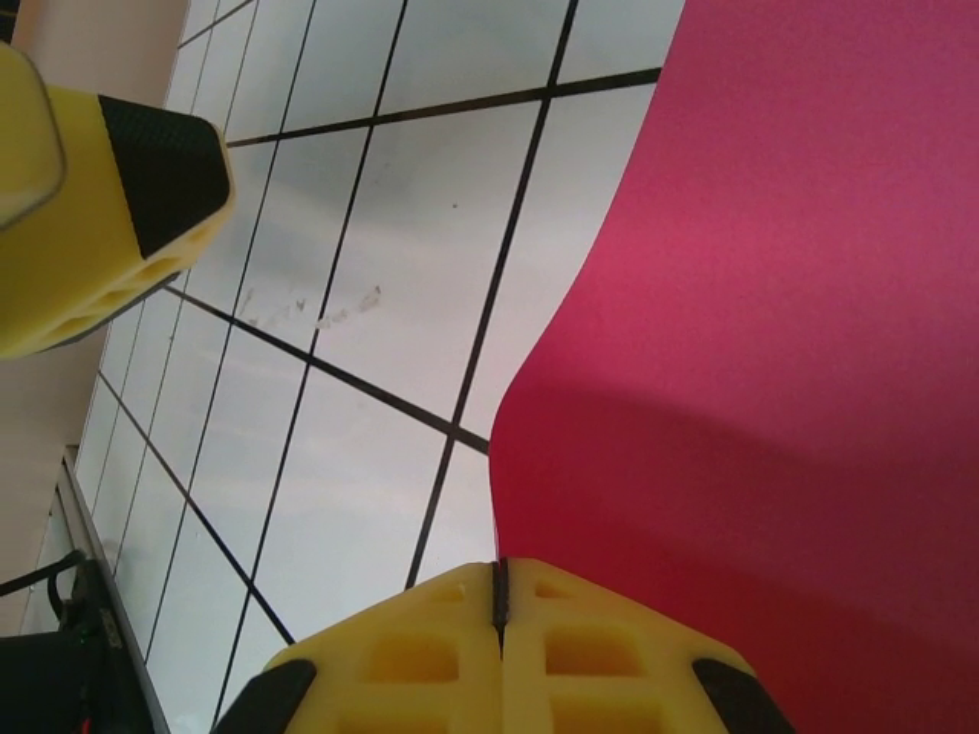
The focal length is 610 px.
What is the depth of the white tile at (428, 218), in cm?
20.5
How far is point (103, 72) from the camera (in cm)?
53.9
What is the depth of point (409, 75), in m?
0.23
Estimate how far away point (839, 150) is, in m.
0.11
